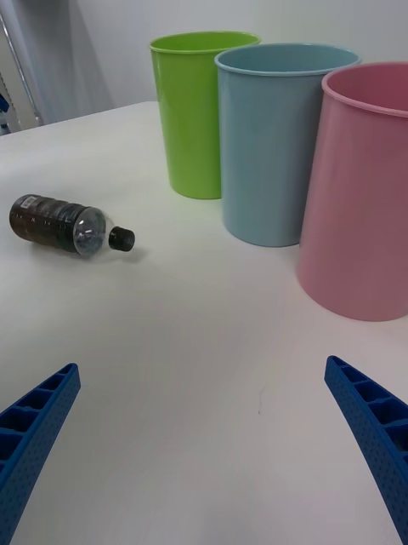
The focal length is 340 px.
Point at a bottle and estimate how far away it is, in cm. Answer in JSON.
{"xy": [85, 232], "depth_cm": 42.2}
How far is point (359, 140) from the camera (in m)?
0.266
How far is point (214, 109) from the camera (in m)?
0.461
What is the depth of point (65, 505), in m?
0.249
